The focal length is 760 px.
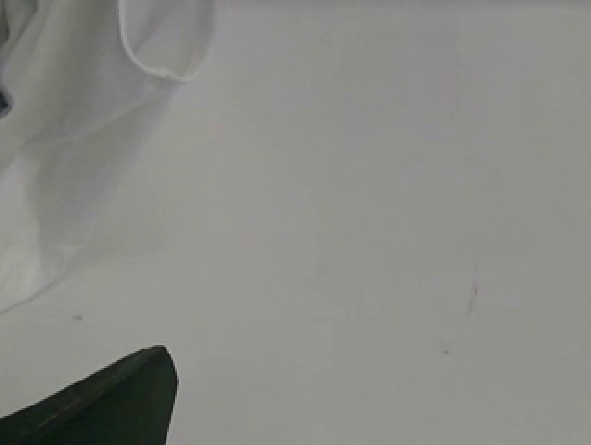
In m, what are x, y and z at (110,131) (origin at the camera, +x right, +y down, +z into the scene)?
(-0.082, -0.040, 0.358)

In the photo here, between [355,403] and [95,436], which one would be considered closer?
[95,436]

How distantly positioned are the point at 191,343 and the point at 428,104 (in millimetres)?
254

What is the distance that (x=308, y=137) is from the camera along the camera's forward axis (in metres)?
0.520

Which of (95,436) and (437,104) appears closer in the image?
(95,436)

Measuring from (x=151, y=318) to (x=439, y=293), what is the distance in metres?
0.175

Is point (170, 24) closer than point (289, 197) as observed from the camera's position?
Yes

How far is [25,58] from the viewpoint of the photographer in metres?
0.346

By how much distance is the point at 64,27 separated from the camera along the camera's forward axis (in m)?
0.318

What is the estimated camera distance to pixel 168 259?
455 millimetres

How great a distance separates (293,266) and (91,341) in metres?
0.123

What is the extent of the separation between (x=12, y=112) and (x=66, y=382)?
5.44 inches

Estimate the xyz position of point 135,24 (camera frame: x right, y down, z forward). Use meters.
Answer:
(-0.061, -0.077, 0.313)

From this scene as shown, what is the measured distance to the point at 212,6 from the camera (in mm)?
308

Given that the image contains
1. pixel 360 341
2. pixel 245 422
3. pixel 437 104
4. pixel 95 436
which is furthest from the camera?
pixel 437 104

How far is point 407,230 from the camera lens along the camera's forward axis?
1.616 ft

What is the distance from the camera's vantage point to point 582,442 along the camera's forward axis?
1.410 feet

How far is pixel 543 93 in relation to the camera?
1.917 ft

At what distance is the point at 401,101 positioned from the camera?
55.3 cm

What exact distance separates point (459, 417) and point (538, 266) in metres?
0.127

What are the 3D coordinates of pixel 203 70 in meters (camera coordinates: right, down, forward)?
(-0.061, -0.103, 0.536)

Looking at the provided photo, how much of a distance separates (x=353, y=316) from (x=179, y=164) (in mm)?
146

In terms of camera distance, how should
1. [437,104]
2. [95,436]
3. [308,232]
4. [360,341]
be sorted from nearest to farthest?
1. [95,436]
2. [360,341]
3. [308,232]
4. [437,104]
